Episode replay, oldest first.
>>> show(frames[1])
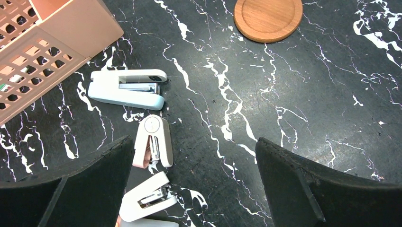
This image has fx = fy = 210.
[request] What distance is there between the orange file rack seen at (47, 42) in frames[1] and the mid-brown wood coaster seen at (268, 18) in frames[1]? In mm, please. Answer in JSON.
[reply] {"value_mm": 289}
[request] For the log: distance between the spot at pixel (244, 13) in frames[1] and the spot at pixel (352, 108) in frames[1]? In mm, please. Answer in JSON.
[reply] {"value_mm": 182}
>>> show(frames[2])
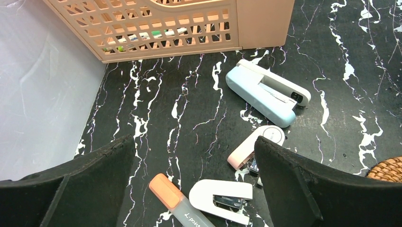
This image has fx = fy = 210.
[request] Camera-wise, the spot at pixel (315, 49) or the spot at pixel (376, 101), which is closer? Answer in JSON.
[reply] {"value": "spot at pixel (376, 101)"}
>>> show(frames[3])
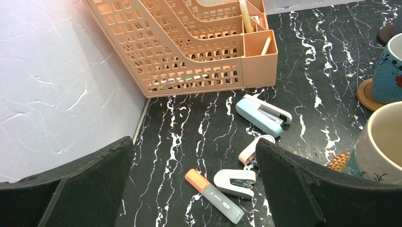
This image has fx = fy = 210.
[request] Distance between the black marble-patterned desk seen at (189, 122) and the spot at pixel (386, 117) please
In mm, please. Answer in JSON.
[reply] {"value_mm": 321}
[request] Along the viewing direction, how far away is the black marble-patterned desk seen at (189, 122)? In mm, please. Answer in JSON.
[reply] {"value_mm": 451}
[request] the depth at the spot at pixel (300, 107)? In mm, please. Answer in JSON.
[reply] {"value_mm": 406}
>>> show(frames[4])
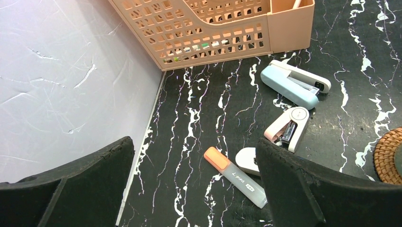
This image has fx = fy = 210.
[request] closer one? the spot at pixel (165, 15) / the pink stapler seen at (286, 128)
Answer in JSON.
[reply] {"value": "pink stapler seen at (286, 128)"}
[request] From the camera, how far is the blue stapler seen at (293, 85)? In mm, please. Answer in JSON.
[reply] {"value_mm": 319}
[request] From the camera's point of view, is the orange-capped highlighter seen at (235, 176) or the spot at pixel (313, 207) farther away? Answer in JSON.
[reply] {"value": "orange-capped highlighter seen at (235, 176)"}
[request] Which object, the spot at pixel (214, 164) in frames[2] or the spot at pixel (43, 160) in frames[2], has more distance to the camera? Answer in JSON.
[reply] {"value": "spot at pixel (43, 160) in frames[2]"}
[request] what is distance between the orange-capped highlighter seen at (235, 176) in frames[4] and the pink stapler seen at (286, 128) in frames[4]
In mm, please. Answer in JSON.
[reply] {"value_mm": 103}
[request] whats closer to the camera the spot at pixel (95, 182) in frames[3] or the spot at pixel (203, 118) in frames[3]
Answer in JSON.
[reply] {"value": "spot at pixel (95, 182) in frames[3]"}
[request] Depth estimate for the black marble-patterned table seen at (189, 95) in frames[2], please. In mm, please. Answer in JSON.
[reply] {"value_mm": 307}
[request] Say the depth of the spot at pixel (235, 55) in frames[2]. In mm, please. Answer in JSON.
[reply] {"value_mm": 320}
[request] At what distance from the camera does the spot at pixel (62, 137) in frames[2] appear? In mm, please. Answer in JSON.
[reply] {"value_mm": 329}
